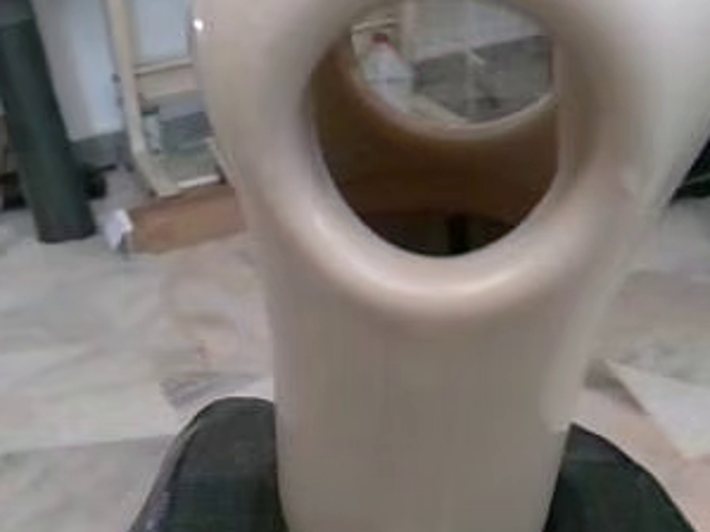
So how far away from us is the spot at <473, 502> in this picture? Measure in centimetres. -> 6.5 cm.
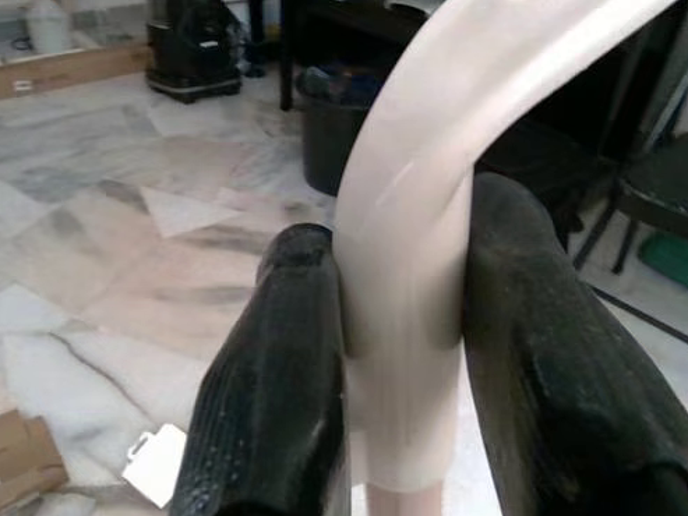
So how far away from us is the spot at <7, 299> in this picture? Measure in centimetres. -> 111.2 cm.
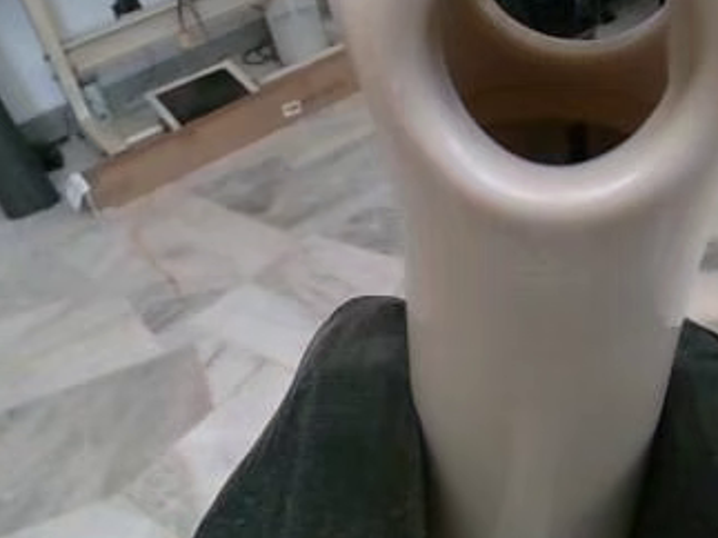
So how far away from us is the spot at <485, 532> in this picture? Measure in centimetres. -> 7.5 cm.
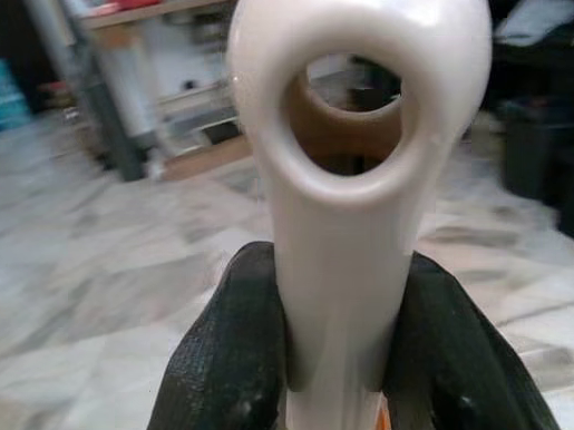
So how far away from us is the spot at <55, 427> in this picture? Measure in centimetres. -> 101.6 cm.
